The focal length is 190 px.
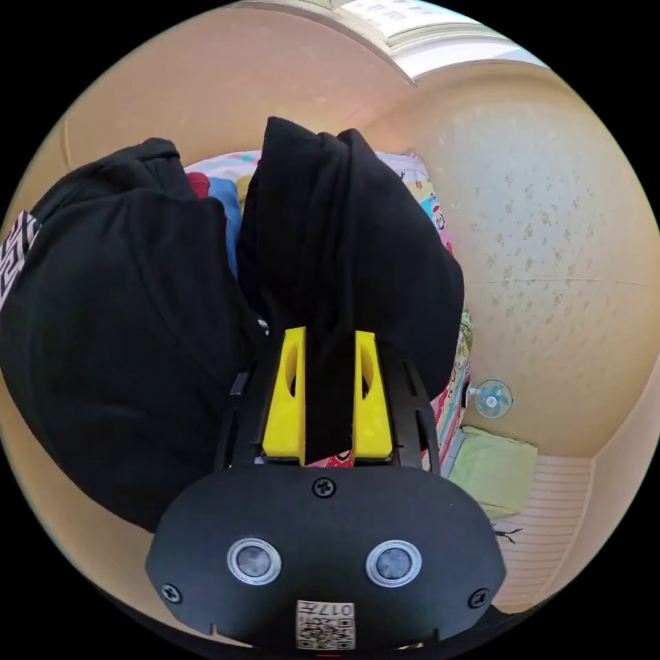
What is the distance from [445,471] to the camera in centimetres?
167.8
